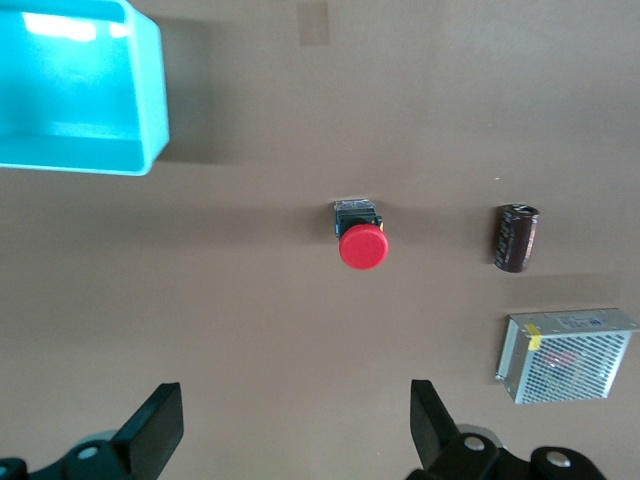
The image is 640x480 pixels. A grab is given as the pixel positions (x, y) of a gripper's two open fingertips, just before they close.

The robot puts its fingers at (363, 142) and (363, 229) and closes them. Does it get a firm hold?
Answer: No

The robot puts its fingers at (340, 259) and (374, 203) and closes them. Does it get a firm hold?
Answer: Yes

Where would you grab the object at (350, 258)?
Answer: [[325, 245], [393, 222]]

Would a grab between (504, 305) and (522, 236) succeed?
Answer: No

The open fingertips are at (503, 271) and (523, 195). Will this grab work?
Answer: Yes

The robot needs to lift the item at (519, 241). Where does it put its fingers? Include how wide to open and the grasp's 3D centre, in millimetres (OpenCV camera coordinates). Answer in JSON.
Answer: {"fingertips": [[485, 234], [535, 239]], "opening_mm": 54, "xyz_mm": [185, -7, 380]}

